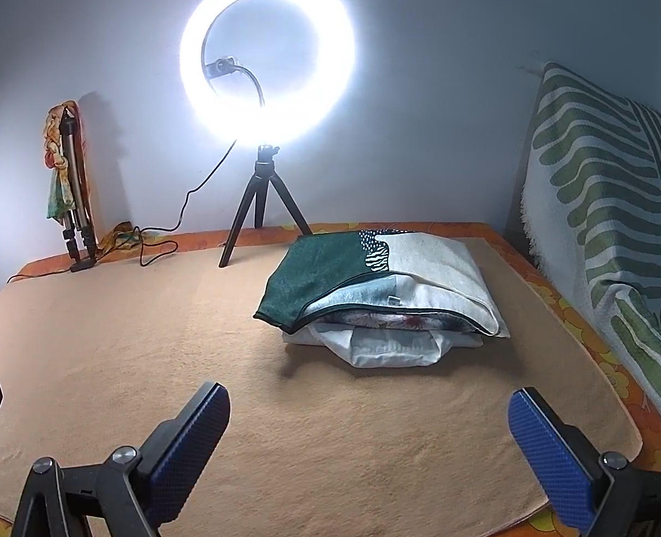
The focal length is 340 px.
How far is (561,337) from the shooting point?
383 millimetres

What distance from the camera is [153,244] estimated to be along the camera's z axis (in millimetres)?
616

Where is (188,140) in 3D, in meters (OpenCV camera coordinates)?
(-0.263, -0.233, 0.561)

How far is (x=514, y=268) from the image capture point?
0.548m

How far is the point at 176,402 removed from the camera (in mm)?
308

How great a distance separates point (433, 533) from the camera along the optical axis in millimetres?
199

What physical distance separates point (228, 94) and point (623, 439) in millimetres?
681

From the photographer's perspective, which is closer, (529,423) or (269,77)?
(529,423)

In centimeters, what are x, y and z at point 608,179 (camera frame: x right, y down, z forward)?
(46.4, -16.2, 43.0)

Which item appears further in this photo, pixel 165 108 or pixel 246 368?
pixel 165 108

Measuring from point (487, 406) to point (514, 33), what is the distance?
65.0cm

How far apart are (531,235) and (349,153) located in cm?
39.2

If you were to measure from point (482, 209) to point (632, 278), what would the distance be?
1.177 ft

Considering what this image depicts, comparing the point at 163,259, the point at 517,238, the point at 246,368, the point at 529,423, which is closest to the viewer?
the point at 529,423

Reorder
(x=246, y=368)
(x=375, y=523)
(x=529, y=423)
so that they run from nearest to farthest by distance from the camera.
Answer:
(x=529, y=423) → (x=375, y=523) → (x=246, y=368)

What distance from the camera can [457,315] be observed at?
364 millimetres

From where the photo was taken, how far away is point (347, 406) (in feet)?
1.031

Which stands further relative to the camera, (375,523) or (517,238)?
(517,238)

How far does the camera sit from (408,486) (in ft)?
0.783

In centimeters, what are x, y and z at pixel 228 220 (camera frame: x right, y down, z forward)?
(-20.2, -9.5, 65.4)

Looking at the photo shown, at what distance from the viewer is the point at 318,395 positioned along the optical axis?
32.7 cm

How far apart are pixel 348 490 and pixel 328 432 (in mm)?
62

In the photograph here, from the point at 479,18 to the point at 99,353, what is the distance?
0.799 meters
